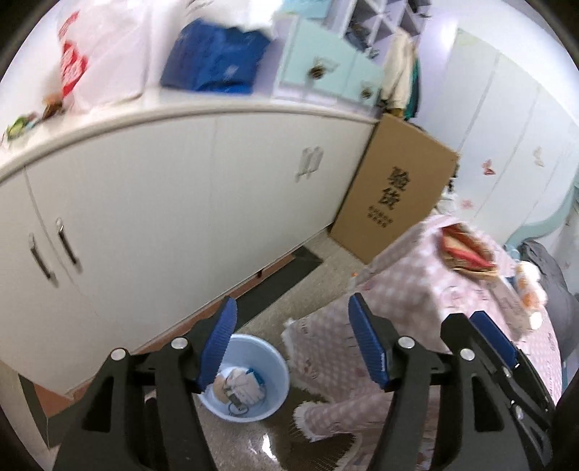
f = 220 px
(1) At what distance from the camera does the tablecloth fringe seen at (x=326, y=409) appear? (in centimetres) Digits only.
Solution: 30
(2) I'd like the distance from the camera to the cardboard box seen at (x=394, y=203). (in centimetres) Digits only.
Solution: 107
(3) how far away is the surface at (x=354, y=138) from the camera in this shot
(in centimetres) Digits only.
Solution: 90
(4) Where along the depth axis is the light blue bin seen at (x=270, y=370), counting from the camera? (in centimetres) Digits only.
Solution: 60
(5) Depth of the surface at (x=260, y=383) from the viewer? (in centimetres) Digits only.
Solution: 66
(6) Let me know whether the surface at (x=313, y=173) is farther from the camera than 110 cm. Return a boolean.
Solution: False
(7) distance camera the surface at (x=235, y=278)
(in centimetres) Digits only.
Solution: 86
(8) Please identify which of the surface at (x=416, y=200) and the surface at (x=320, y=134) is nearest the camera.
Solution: surface at (x=320, y=134)
